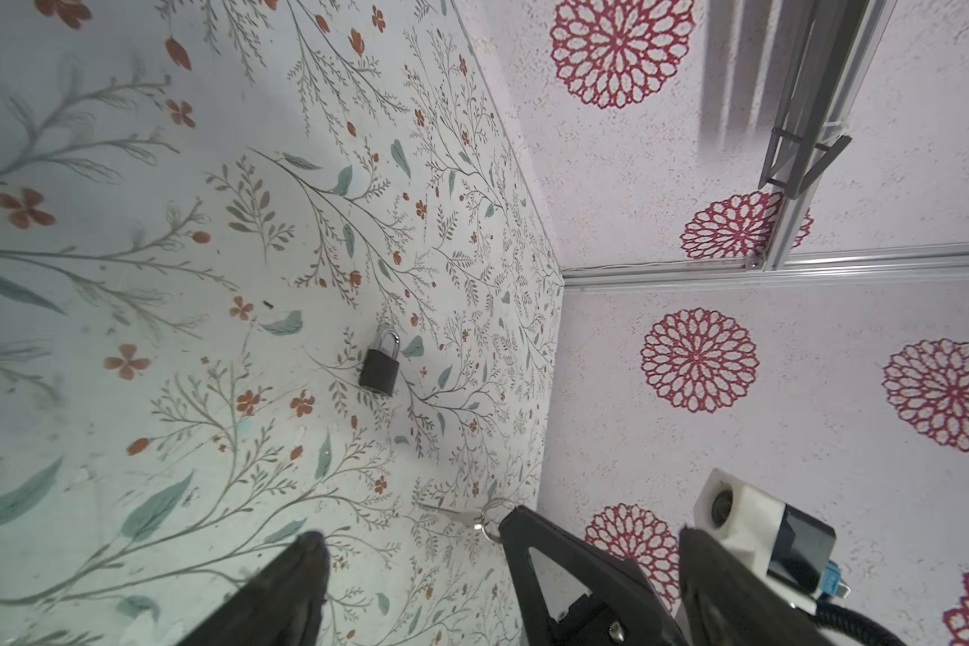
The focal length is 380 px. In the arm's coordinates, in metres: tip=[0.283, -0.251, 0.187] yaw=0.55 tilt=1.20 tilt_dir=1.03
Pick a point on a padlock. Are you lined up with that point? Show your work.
Padlock: at (380, 363)
Going straight down, the gripper lands at: (118, 455)
Error right in the picture ≈ 0.151 m
Error up in the picture ≈ 0.025 m
Picture right, in the arm's axes = (cos(yaw), sin(yaw)) = (cos(0.55), sin(0.55)) = (0.853, 0.523)
Picture up, in the arm's axes = (-sin(yaw), cos(yaw)) = (-0.523, 0.853)
Move = error right × picture right + error up × picture up = 0.151 × (0.853, 0.523) + 0.025 × (-0.523, 0.853) = (0.116, 0.100) m
Goal = tip + move = (0.283, -0.251) + (0.116, 0.100) = (0.399, -0.151) m
Length of the move = √(0.116² + 0.100²) = 0.153 m
Lined up (within 0.02 m)? 0.153 ≥ 0.02, so no
